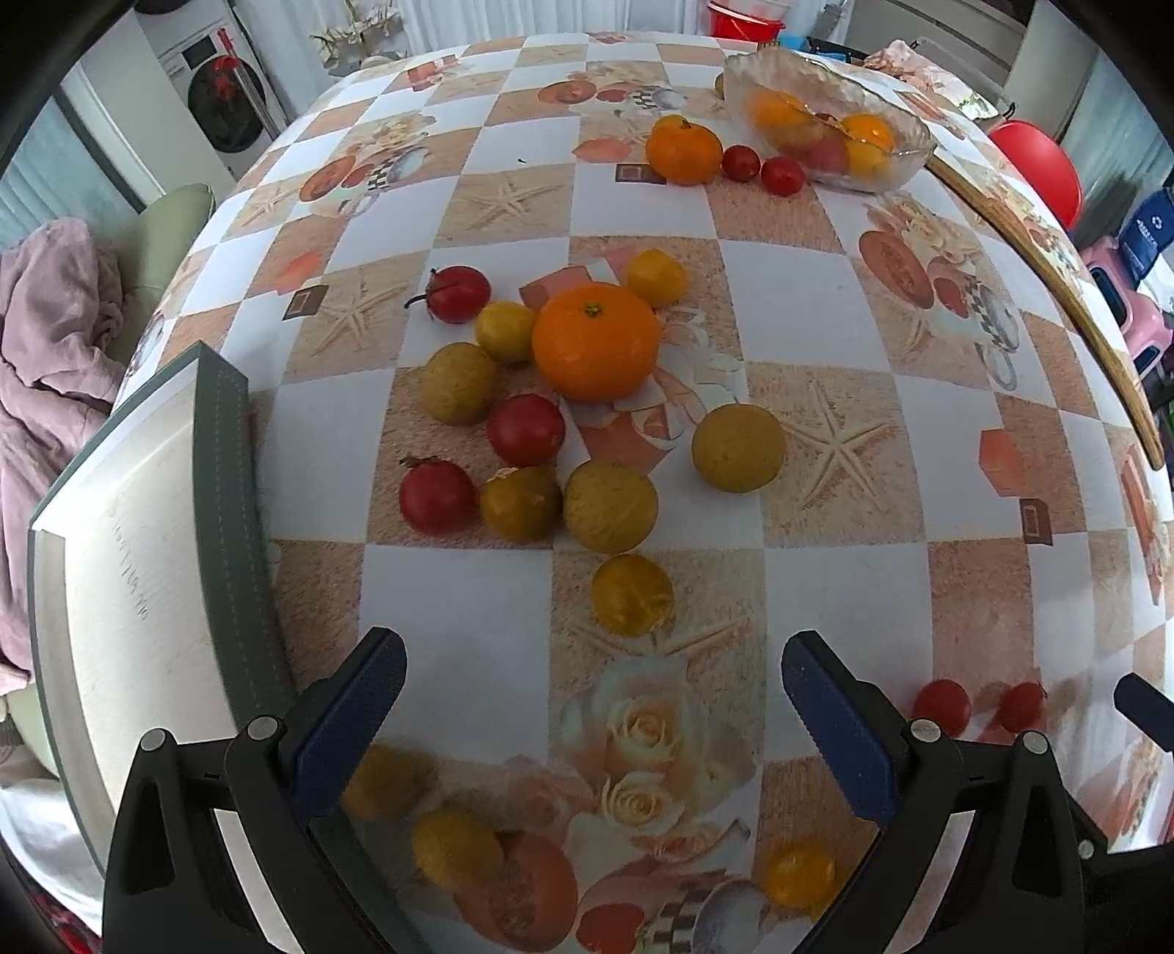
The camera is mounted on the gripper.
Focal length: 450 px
If arms enter from the left and right edges of the photo and the nearer arm always does the grasp, should the left arm take the grey-edged box at pixel (221,456)?
yes

To slide the grey-edged box at pixel (221,456) toward the centre of the photo, which side of it should you push on, right or left?
left

